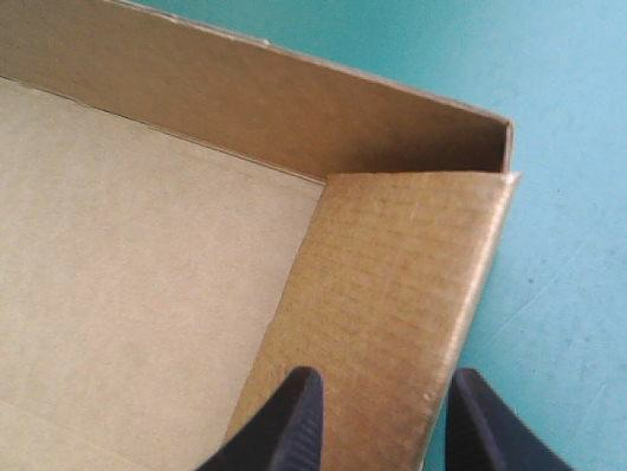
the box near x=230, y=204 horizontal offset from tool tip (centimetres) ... left: 6.8
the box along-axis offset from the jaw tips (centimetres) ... 15.3
